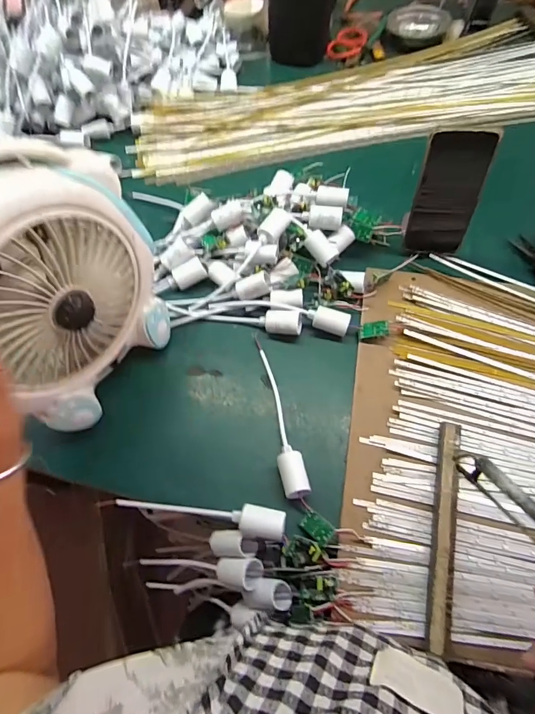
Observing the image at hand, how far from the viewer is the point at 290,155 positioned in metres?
0.714

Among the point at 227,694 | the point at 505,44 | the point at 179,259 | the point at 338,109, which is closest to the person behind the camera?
the point at 227,694

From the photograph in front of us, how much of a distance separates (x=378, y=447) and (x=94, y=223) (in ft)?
1.224

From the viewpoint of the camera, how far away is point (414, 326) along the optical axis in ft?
1.680

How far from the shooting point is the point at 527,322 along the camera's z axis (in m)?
0.513

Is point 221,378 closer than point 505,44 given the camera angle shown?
Yes

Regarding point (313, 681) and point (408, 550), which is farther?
point (408, 550)

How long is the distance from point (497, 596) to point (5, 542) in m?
0.425

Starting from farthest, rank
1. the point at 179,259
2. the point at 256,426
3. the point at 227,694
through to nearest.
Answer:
the point at 179,259 → the point at 256,426 → the point at 227,694

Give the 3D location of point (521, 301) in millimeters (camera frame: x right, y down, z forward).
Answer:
(324, -71, 525)

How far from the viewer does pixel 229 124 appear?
2.414 ft

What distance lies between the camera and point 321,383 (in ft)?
1.656

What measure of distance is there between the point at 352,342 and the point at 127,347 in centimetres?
28.3

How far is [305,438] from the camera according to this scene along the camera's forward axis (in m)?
0.464

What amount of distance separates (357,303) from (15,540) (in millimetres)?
443

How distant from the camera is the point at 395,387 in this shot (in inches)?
19.07

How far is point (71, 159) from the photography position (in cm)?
36.7

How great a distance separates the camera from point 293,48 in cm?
81.9

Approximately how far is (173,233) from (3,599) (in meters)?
0.476

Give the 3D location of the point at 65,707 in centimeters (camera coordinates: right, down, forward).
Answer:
(-10.6, 18.4, 21.5)

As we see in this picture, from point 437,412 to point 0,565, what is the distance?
17.13 inches

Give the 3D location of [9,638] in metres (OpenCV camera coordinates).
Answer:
(-0.188, 0.205, 0.299)

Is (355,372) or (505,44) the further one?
(505,44)
